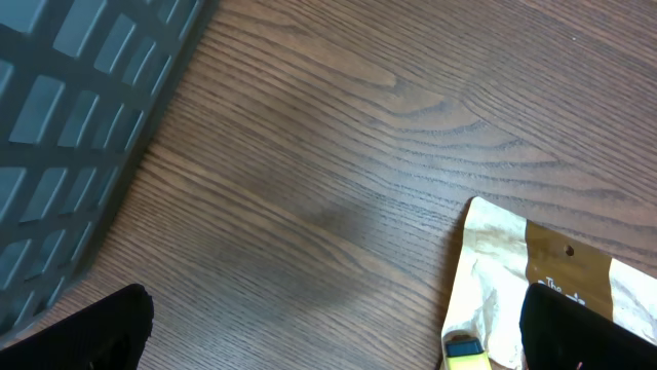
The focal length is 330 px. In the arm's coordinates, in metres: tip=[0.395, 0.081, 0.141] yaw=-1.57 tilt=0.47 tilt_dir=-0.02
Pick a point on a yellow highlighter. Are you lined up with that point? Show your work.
Yellow highlighter: pixel (462, 347)
Going straight down, the gripper lands at: (327, 235)
Offset right in the image: about 0.087 m
Offset up in the image: about -0.067 m
Image right, in the arm's axes = (cos(yaw), sin(yaw)) = (cos(-1.57), sin(-1.57)) = (0.001, -1.000)
Image up, in the arm's axes = (-sin(yaw), cos(yaw)) = (1.000, 0.001)
Move = offset right * image right + offset up * image up = 0.087 * (0.001, -1.000) + (-0.067) * (1.000, 0.001) = (-0.067, -0.087) m
Goal = tip + move = (0.395, 0.081) + (-0.067, -0.087) = (0.328, -0.006) m
Length of the move = sqrt((-0.067)^2 + (-0.087)^2) = 0.110 m
Lined up (within 0.02 m)? 0.110 >= 0.02, so no
